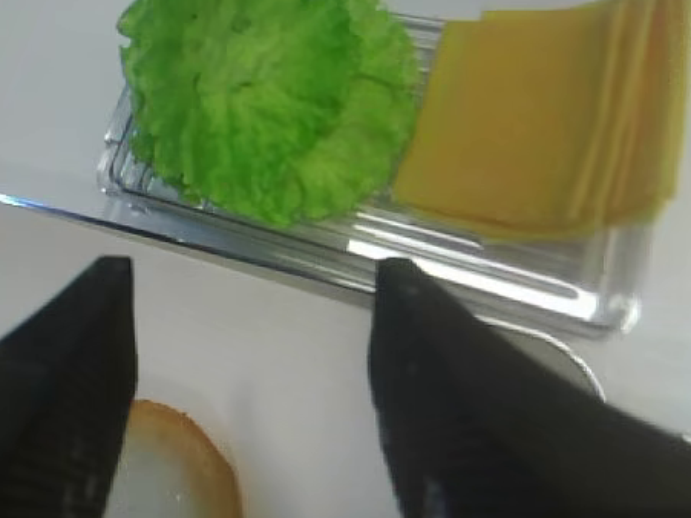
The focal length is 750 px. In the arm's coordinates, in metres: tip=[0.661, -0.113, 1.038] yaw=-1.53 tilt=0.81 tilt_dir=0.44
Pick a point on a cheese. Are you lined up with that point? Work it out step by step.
Cheese: at (543, 121)
Going straight down, the gripper lands at: (435, 407)
Error right in the image ≈ 0.051 m
Error up in the image ≈ 0.095 m
Image right, in the arm's axes = (cos(yaw), sin(yaw)) = (cos(-1.53), sin(-1.53)) = (0.041, -0.999)
Image up, in the arm's axes = (-sin(yaw), cos(yaw)) = (0.999, 0.041)
Move = error right * image right + error up * image up = 0.051 * (0.041, -0.999) + 0.095 * (0.999, 0.041) = (0.097, -0.047) m
New position = tip + move = (0.661, -0.113) + (0.097, -0.047) = (0.758, -0.160) m
Distance to move = sqrt(0.097^2 + (-0.047)^2) = 0.108 m
Lined up (within 0.02 m)? 0.108 >= 0.02, so no
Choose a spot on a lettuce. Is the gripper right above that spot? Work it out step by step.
Lettuce: at (267, 91)
Going straight down, the gripper lands at: (435, 407)
Error right in the image ≈ -0.054 m
Error up in the image ≈ 0.125 m
Image right, in the arm's axes = (cos(yaw), sin(yaw)) = (cos(-1.53), sin(-1.53)) = (0.041, -0.999)
Image up, in the arm's axes = (-sin(yaw), cos(yaw)) = (0.999, 0.041)
Move = error right * image right + error up * image up = -0.054 * (0.041, -0.999) + 0.125 * (0.999, 0.041) = (0.123, 0.059) m
New position = tip + move = (0.661, -0.113) + (0.123, 0.059) = (0.784, -0.054) m
Distance to move = sqrt(0.123^2 + 0.059^2) = 0.136 m
Lined up (within 0.02 m)? 0.136 >= 0.02, so no
